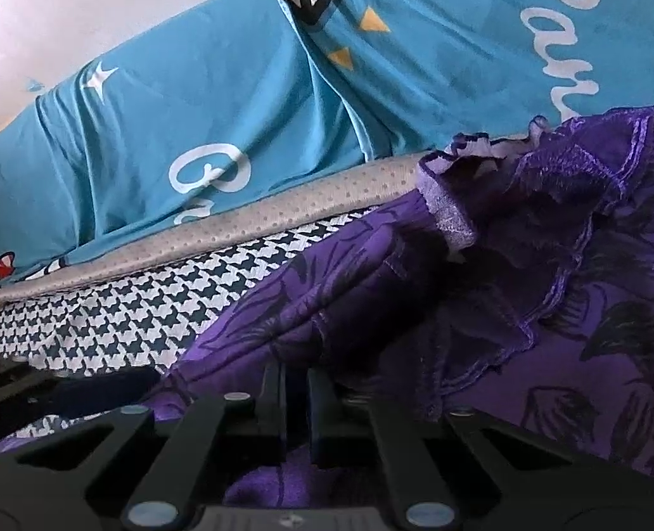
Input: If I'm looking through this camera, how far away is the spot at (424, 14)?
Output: 11.1 inches
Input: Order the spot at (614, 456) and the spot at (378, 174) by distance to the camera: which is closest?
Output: the spot at (614, 456)
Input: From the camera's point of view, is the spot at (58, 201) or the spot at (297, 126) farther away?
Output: the spot at (58, 201)
